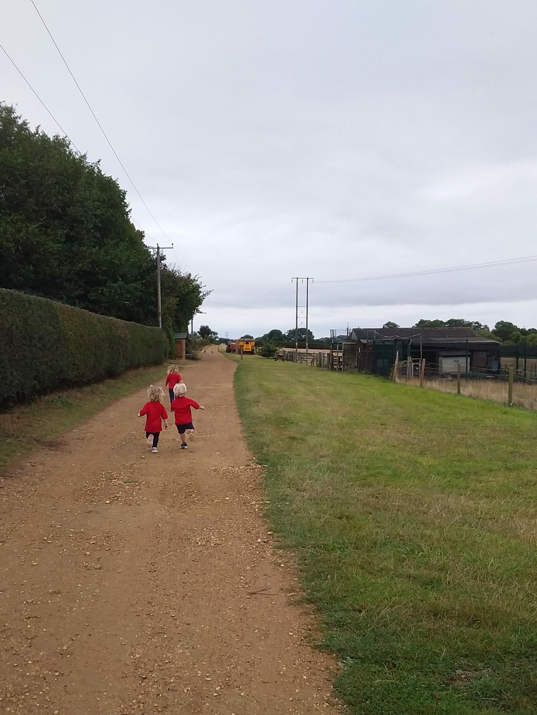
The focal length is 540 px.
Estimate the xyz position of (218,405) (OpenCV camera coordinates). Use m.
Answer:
(-1.40, 1.35, 15.15)

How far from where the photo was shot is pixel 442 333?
4484 cm

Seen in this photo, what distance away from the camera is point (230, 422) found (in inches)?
472

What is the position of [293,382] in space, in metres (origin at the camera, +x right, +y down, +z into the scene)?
(1.16, 1.14, 24.70)

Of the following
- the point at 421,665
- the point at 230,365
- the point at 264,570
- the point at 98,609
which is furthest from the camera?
the point at 230,365

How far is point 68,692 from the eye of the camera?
2.77 m

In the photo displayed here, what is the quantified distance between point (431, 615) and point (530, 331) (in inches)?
2587

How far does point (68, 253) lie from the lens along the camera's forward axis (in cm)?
2786

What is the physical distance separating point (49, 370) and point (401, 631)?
36.0ft

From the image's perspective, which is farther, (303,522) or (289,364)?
(289,364)

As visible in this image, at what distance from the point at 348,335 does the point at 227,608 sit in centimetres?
4033

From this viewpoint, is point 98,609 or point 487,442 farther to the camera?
point 487,442

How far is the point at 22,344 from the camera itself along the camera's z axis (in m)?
10.8

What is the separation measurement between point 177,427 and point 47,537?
4.57 metres

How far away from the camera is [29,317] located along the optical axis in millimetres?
11297

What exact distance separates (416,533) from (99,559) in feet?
9.20

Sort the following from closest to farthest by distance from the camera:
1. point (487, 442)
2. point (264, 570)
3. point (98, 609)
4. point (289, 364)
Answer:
point (98, 609) < point (264, 570) < point (487, 442) < point (289, 364)

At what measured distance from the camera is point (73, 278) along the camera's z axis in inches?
1118

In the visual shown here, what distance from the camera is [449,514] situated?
219 inches

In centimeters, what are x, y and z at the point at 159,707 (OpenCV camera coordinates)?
(-54, 174, 268)

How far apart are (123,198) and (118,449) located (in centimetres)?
2839

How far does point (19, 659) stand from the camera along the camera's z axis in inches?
120
